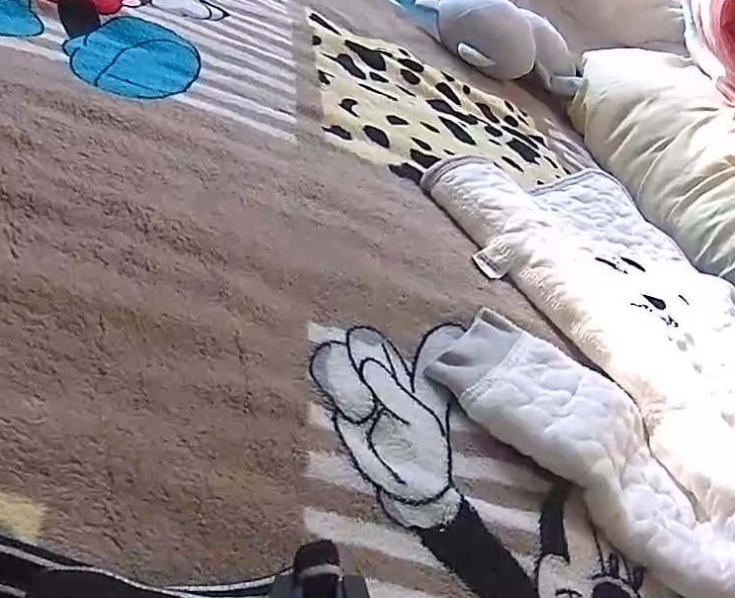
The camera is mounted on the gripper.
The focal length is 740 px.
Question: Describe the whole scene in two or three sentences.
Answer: A soft brown blanket printed with cartoon hands, stripes and a black-spotted patch fills most of the view. On the right, a white quilted garment with a small face design is spread out beside a puffy pale yellow item. A grey plush toy lies near the top, and dark parts, probably of the gripper, show along the bottom edge.

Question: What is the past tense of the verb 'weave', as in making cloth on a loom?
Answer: Wove

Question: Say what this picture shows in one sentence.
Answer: A white quilted garment lies on a fuzzy brown blanket with cartoon designs, near a grey plush toy and a pale pillow-like item.

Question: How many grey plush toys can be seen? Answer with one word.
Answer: One

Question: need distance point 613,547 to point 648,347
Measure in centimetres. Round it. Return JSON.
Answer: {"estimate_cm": 13}

